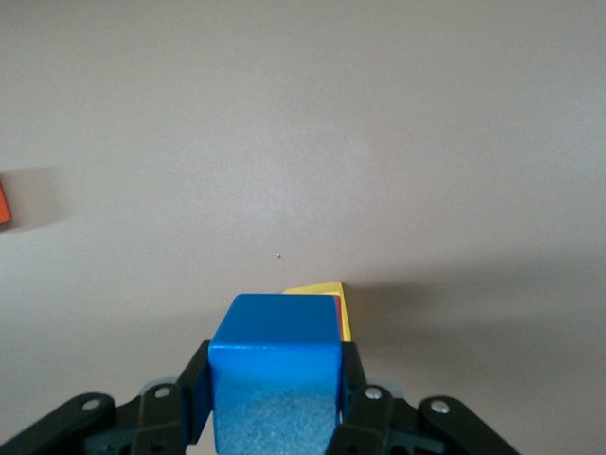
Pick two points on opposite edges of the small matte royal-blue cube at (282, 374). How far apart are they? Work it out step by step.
Real size ≈ 4.7 cm
Edge pixels: (212, 374), (339, 374)
Apparent size = 339 − 212 = 127 px
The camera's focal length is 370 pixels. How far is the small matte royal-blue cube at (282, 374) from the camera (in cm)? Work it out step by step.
Depth = focal length × real size / apparent size = 370 × 4.7 / 127 = 13.7 cm
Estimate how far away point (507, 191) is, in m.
0.290
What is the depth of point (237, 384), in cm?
13.6
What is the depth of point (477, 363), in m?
0.296
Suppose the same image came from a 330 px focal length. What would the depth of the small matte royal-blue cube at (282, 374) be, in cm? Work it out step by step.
Depth = focal length × real size / apparent size = 330 × 4.7 / 127 = 12.2 cm
